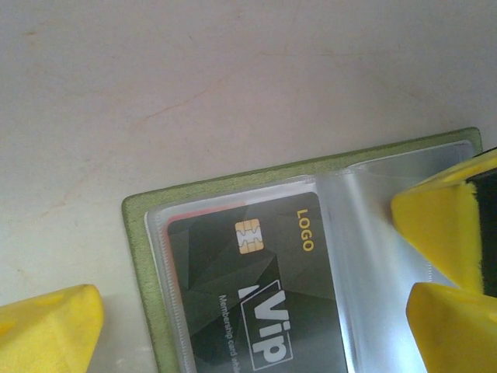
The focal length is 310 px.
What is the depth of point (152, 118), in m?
0.109
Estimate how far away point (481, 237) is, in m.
0.084
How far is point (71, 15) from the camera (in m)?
0.102
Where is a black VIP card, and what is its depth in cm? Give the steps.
Location: (252, 262)
Endpoints: (184, 309), (332, 281)
Apparent size = sqrt((332 - 184)^2 + (309 - 281)^2) = 151 px
Physical size ≈ 5.4 cm
Distance from the camera = focal length * physical size / apparent size = 310 * 5.4 / 151 = 11.1 cm
